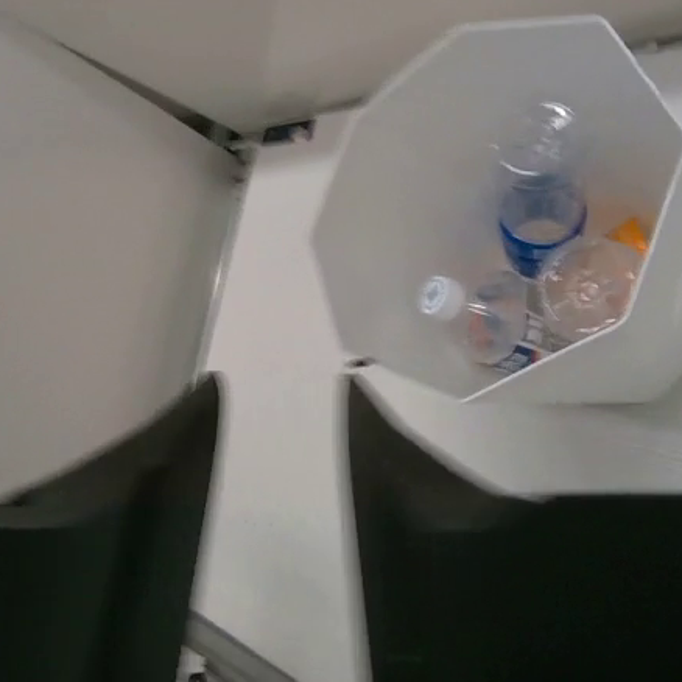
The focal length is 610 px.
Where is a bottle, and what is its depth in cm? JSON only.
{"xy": [544, 203], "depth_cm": 41.1}
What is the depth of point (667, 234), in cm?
28.4
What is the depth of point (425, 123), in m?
0.406
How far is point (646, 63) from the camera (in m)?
0.565
